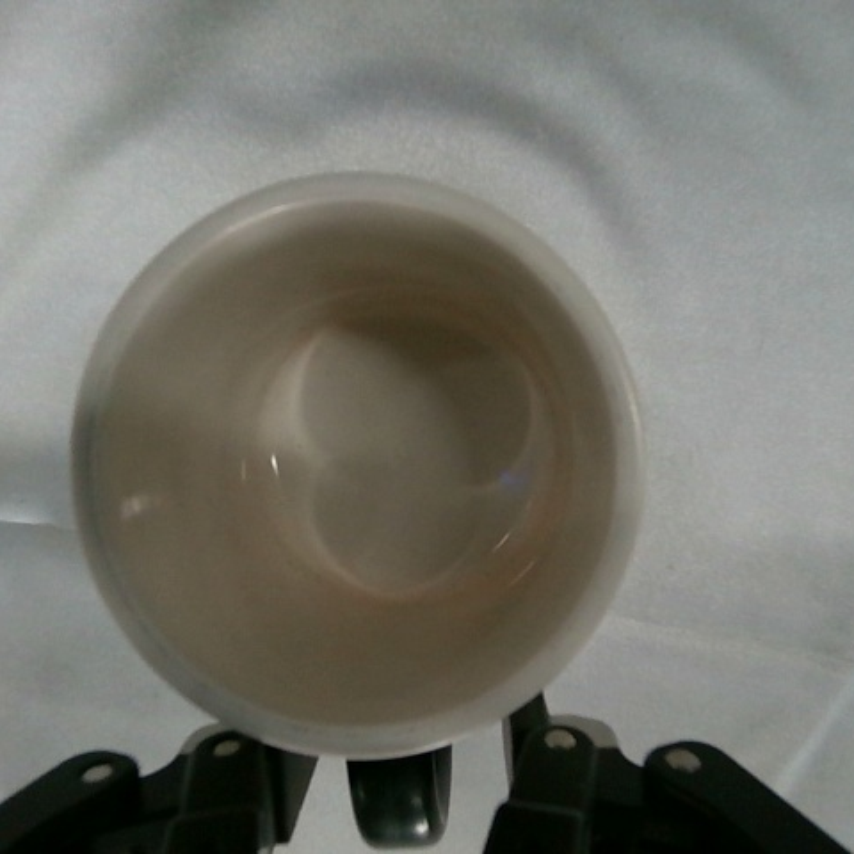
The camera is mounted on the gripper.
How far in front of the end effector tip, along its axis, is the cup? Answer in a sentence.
The remaining forward travel before the fingers are even with the cup is 17 mm.
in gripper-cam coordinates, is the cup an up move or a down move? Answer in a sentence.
To line up on the cup, the camera view shows the gripper should go up.
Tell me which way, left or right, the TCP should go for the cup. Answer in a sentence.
From the hand's current position, the cup is to the left.
